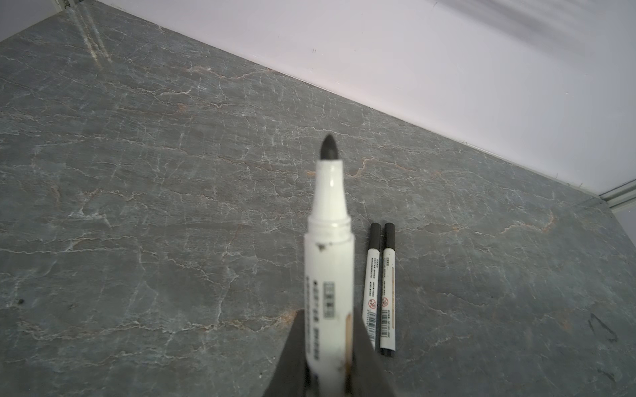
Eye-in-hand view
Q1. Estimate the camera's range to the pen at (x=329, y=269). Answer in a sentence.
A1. The camera is 57 millimeters from the pen at (x=329, y=269).

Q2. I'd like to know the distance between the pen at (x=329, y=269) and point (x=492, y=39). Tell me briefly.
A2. 473 millimeters or so.

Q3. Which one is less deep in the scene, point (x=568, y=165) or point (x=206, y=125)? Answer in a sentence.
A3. Point (x=206, y=125) is the nearer one.

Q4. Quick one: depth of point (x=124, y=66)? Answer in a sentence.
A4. It's roughly 314 millimeters from the lens.

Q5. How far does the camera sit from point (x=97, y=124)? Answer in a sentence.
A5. I'd estimate 262 millimeters.

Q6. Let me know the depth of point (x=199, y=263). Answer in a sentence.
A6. That's 219 millimeters.

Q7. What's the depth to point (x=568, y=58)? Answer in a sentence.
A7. It's about 352 millimeters away.

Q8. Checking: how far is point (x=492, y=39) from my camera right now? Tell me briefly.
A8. Close to 348 millimeters.

